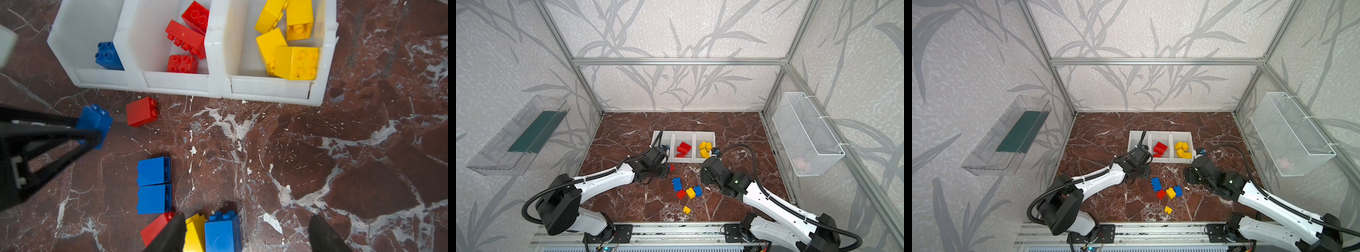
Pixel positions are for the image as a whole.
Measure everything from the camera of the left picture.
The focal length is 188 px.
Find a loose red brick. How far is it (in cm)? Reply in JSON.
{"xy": [142, 111], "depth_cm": 27.5}
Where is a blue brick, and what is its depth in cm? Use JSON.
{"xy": [96, 119], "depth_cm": 21.3}
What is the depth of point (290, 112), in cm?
24.6
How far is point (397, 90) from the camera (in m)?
0.226
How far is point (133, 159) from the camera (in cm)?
27.8
